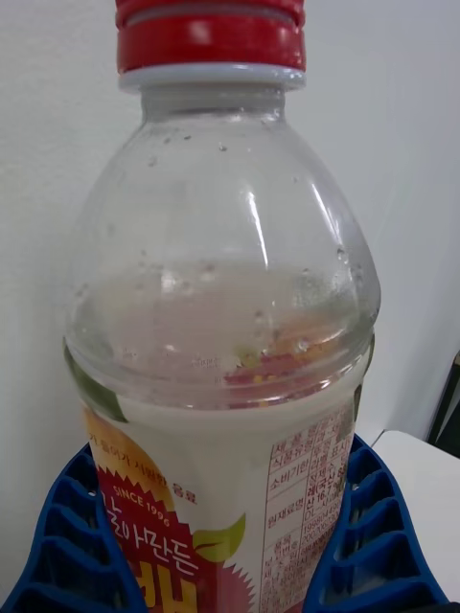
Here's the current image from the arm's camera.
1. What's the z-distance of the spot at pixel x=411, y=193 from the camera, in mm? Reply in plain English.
The camera sees the spot at pixel x=411, y=193 at a depth of 405 mm.
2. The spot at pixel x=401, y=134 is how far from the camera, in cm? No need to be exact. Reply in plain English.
Seen from the camera, the spot at pixel x=401, y=134 lies at a depth of 33 cm.
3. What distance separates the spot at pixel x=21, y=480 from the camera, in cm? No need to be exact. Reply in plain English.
The camera sees the spot at pixel x=21, y=480 at a depth of 15 cm.
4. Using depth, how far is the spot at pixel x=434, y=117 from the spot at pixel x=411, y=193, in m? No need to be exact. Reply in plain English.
The direct distance between the spot at pixel x=434, y=117 and the spot at pixel x=411, y=193 works out to 0.08 m.
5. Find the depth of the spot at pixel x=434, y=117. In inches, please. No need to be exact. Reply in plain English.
The distance between the lens and the spot at pixel x=434, y=117 is 15 in.
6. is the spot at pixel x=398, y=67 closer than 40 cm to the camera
yes
